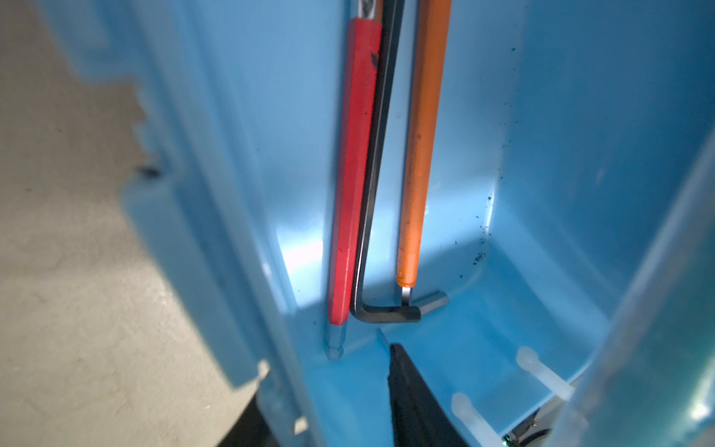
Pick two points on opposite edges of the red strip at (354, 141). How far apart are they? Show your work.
Actual size ≈ 12.4 cm
Opposite edges: (339, 324), (365, 19)
Apparent size = √((365 − 339)² + (324 − 19)²) = 306 px
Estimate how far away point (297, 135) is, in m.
0.096
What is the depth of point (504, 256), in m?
0.154
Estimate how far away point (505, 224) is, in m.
0.147
